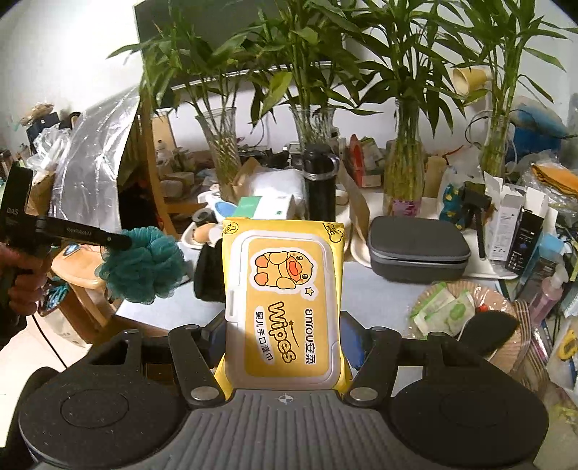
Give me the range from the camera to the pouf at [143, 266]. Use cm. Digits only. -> 31.5
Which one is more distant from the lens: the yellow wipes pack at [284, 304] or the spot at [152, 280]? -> spot at [152, 280]
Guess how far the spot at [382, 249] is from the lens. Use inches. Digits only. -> 19.0
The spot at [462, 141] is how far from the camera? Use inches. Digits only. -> 33.8
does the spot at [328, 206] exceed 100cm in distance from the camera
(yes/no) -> no
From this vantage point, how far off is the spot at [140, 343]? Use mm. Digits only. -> 74
